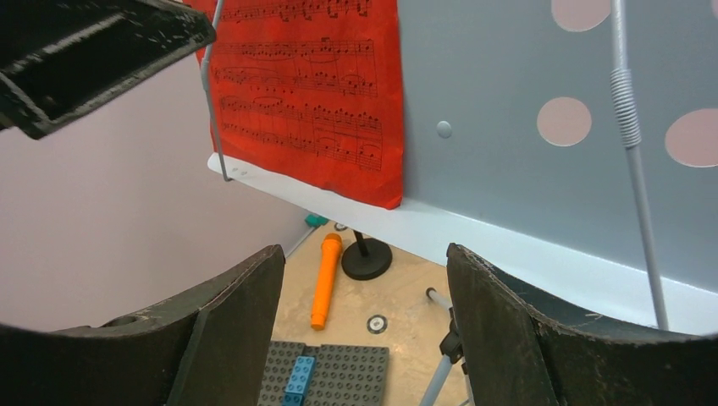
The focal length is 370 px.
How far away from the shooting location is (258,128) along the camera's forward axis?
0.276m

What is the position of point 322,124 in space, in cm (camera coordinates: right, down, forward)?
(-2.8, -5.3, 23.2)

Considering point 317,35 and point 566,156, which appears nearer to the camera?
point 566,156

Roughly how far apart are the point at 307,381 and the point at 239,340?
1.884 ft

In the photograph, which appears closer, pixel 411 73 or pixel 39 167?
pixel 411 73

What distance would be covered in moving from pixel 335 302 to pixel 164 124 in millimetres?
466

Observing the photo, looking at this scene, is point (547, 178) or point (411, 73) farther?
point (411, 73)

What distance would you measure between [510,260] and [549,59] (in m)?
0.087

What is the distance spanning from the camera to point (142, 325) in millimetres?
69

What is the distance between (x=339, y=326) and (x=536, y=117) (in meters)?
0.632

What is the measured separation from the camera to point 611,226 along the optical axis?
0.489 feet

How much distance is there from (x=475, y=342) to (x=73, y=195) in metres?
0.664

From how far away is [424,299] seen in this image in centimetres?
71.4

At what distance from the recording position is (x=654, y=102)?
0.406 feet

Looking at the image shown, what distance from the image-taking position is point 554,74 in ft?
0.462

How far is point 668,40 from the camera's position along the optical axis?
0.377 feet

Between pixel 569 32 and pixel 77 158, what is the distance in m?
0.665

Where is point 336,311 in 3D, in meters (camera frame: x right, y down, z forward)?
(-0.059, 0.209, 0.741)

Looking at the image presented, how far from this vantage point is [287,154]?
265mm

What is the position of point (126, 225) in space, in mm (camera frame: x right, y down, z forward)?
(-416, 30, 633)

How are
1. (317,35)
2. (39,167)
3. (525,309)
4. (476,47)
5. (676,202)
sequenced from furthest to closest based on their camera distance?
(39,167), (317,35), (476,47), (676,202), (525,309)

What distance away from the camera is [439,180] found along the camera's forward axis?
199mm

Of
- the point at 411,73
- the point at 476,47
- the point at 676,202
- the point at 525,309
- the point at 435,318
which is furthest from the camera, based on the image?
the point at 435,318
